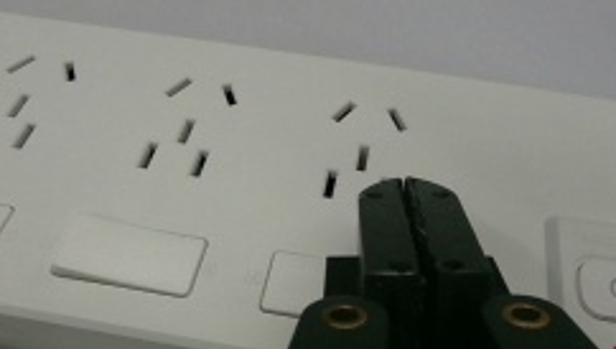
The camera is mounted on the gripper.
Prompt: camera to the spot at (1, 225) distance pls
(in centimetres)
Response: 12.3

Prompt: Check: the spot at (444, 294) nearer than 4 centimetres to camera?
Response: No.

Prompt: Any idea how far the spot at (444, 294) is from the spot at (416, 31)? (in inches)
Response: 5.6

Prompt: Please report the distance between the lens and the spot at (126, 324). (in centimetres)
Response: 10.9

